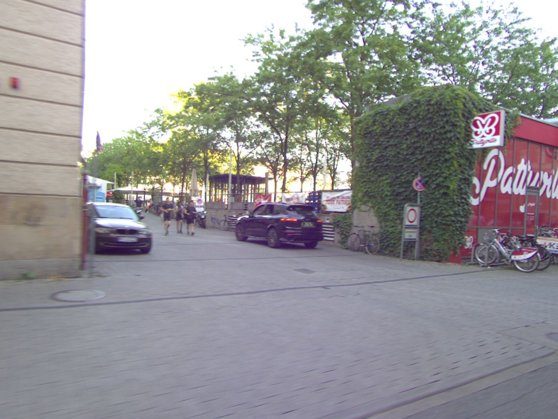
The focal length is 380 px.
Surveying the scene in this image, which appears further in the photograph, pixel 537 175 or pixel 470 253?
pixel 537 175

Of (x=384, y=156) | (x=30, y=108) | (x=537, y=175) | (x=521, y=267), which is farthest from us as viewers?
(x=537, y=175)

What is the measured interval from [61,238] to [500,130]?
14.2 meters

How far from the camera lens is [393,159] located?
45.5 feet

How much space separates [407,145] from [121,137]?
186 feet

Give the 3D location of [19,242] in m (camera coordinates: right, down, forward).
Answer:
(-4.57, 0.56, 6.35)

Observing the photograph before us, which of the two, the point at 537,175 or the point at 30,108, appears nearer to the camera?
the point at 30,108

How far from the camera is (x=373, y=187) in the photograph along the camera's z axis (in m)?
14.6

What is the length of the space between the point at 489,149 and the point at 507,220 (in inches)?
109

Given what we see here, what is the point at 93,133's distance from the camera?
6989 mm

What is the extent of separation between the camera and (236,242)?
15.3 meters

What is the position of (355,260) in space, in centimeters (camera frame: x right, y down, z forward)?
(235, 152, 1198)

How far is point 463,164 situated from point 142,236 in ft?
32.8

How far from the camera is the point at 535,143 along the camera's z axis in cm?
1590

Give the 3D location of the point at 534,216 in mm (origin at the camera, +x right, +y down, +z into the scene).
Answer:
(10156, 296, 16145)

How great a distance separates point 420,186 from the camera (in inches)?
509

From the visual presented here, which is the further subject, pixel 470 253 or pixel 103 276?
pixel 470 253

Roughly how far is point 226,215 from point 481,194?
14899mm

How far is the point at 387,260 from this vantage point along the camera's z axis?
40.4ft

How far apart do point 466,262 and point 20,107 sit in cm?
1264

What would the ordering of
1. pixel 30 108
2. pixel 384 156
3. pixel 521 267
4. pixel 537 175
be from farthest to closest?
pixel 537 175 > pixel 384 156 > pixel 521 267 > pixel 30 108

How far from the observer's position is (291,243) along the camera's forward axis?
1589cm

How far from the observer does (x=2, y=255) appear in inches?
244
